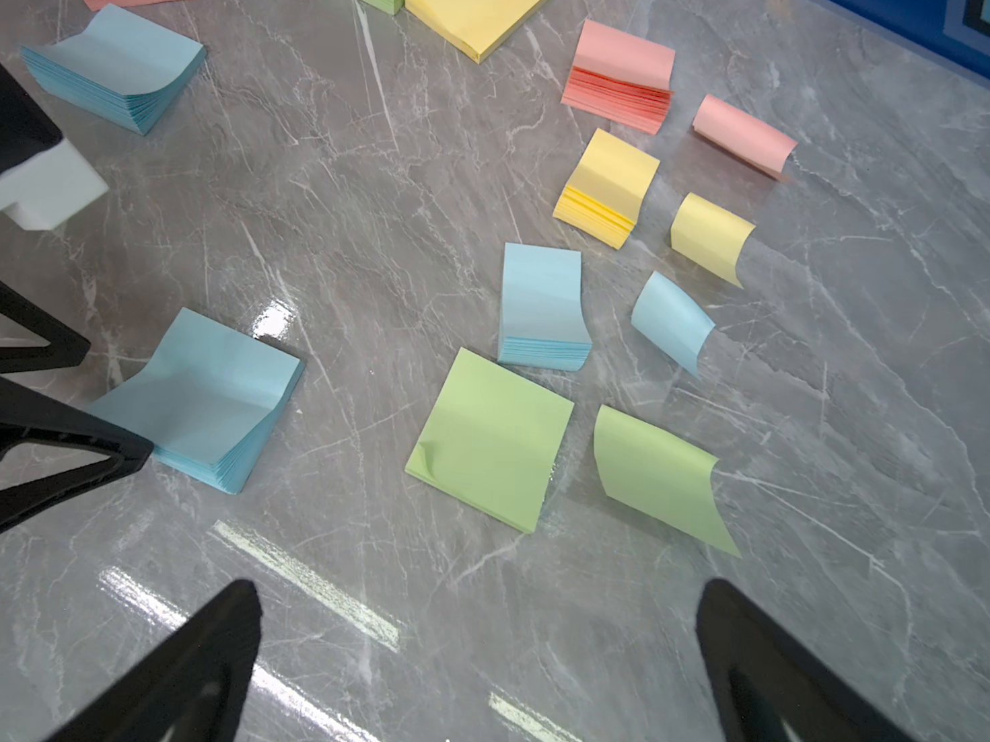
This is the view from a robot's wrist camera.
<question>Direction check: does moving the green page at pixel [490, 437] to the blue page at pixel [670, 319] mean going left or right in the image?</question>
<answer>Right.</answer>
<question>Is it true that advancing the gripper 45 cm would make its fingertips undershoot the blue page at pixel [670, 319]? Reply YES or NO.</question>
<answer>NO.</answer>
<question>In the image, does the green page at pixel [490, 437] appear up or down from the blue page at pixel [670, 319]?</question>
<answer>Down.</answer>
